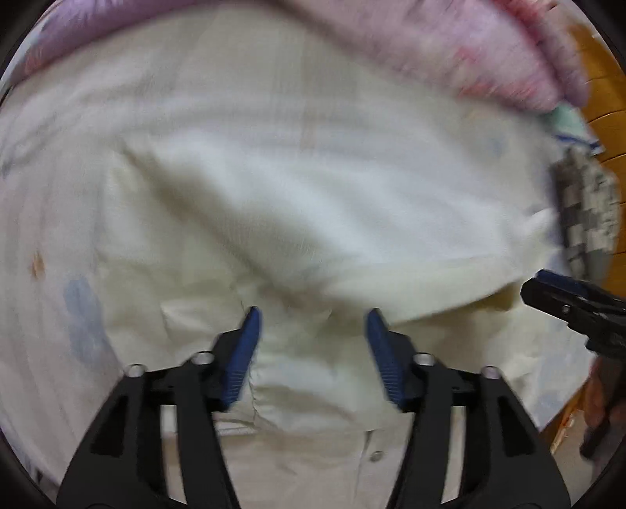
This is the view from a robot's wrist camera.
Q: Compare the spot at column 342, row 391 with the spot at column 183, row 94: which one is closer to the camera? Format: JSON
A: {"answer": "spot at column 342, row 391"}
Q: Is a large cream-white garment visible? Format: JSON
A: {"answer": true}
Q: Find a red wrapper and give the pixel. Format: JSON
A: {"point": null}
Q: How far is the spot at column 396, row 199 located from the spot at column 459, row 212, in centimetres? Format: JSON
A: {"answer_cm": 8.1}
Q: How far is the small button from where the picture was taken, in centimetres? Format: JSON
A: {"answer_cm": 16.7}
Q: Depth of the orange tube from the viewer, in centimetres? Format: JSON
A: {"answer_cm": null}
